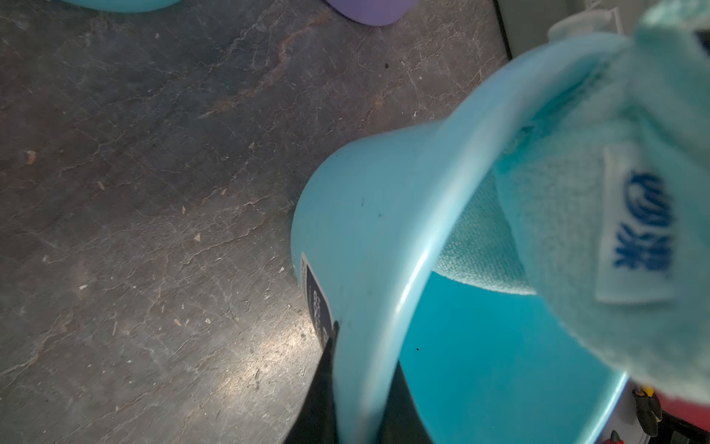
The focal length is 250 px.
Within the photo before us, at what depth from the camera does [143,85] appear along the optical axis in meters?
0.198

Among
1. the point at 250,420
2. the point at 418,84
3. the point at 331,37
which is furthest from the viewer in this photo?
the point at 418,84

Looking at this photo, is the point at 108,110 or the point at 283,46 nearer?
the point at 108,110

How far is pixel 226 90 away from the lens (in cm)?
22.4

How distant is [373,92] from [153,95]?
21.0 cm

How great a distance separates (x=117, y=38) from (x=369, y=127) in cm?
22.6

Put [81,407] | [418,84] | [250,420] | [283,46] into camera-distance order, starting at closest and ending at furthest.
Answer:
[81,407]
[250,420]
[283,46]
[418,84]

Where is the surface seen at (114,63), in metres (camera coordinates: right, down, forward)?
(-0.188, -0.109, 0.191)

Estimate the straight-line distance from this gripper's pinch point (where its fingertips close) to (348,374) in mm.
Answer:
38

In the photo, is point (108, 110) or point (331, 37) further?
point (331, 37)

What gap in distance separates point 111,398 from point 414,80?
1.344 ft

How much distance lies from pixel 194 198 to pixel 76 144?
8.0cm

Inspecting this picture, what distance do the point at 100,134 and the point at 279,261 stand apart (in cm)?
16.2

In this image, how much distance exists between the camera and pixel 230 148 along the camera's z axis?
225 mm

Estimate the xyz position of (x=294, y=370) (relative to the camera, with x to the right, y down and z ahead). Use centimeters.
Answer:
(-6.2, 14.3, 24.4)

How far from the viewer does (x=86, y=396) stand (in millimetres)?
179

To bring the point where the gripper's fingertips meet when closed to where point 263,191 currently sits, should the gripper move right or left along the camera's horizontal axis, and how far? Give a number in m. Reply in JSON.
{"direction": "left", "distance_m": 0.091}

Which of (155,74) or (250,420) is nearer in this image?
(155,74)

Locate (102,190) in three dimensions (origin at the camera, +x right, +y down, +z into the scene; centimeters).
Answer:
(-19.2, -1.7, 18.6)

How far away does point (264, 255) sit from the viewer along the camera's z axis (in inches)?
9.26

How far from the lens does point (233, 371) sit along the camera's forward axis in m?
0.221

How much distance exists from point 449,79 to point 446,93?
0.021 meters

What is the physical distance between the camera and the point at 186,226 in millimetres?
208

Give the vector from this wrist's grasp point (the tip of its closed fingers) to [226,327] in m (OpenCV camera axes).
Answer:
(-0.117, 0.042, 0.124)

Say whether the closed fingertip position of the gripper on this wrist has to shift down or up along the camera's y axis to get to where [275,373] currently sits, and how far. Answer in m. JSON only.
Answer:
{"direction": "down", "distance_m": 0.091}

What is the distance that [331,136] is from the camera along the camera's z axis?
26.8 centimetres

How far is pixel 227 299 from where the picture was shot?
0.220m
